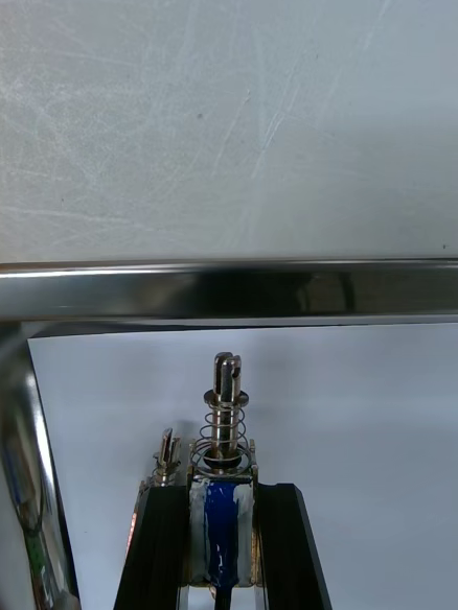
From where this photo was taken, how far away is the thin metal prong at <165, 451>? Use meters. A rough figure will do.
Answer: 0.12 m.
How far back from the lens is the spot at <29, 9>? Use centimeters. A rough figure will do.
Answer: 9 cm.
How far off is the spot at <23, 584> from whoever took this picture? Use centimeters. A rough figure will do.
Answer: 13 cm.
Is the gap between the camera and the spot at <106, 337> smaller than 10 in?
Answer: Yep.
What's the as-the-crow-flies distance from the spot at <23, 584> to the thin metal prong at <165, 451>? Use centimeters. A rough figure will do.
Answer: 7 cm.
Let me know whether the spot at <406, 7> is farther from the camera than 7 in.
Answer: Nope.
